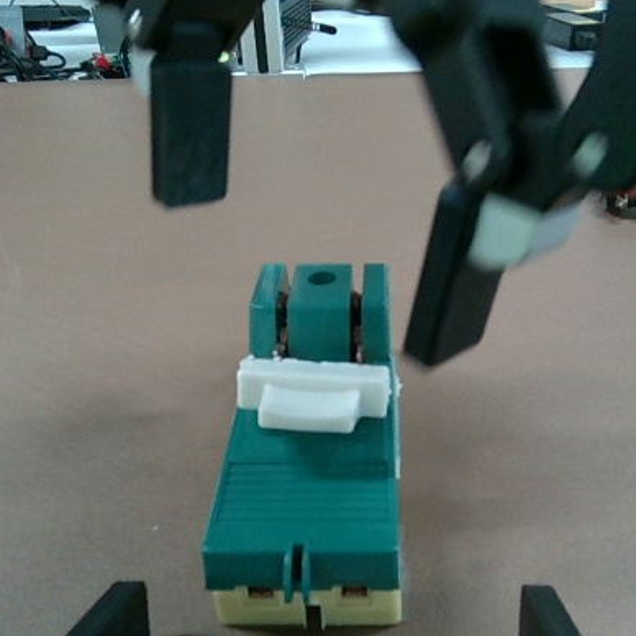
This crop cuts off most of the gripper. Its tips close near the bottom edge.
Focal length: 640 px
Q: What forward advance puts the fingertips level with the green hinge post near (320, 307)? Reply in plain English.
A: 2.7 cm from the fingertips.
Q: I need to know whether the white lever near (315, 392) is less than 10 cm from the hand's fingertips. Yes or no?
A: yes
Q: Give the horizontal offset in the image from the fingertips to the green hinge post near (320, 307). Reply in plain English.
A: Should be 0.5 cm to the left.
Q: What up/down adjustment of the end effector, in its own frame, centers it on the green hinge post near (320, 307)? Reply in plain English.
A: You need 8.2 cm up.
